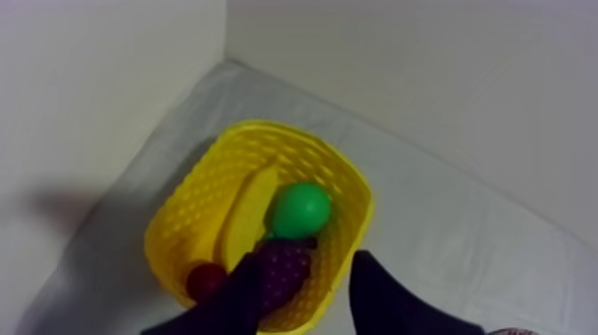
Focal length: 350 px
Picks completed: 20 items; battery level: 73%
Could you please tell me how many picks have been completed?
20 items have been picked so far.
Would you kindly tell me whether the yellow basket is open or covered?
The yellow basket is open at the top.
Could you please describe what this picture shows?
A container holding several colourful fruit-like items sits on a pale grey surface near the corner of two pale walls, with dark gripper fingers at the bottom of the view.
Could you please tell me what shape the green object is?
The green object looks rounded.
Checking: how far is the green pear seen at [301, 209] from my camera right now? No need to be exact.
Approx. 401 mm.
